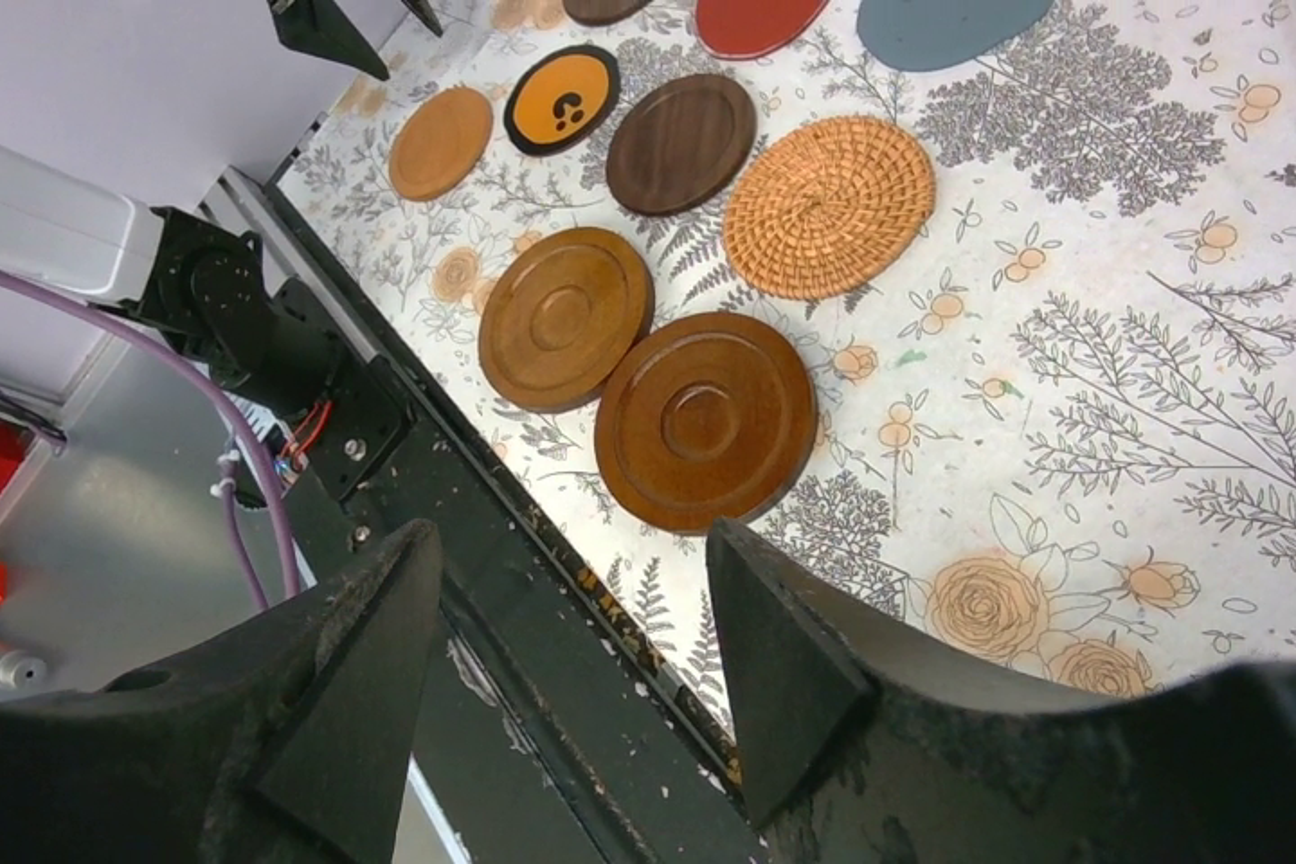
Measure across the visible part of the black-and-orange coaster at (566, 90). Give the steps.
True size ≈ 8.1 cm
Edges: (510, 135), (614, 61)
Size in pixels = √((614 - 510)² + (135 - 61)²) = 128 px
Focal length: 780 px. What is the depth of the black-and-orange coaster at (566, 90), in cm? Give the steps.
Distance = focal length · true size / size in pixels = 780 · 8.1 / 128 = 49.4 cm
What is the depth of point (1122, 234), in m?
0.306
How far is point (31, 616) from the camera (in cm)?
65.2
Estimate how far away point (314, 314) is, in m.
0.568
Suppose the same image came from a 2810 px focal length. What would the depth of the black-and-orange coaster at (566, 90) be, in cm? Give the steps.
Distance = focal length · true size / size in pixels = 2810 · 8.1 / 128 = 177.8 cm
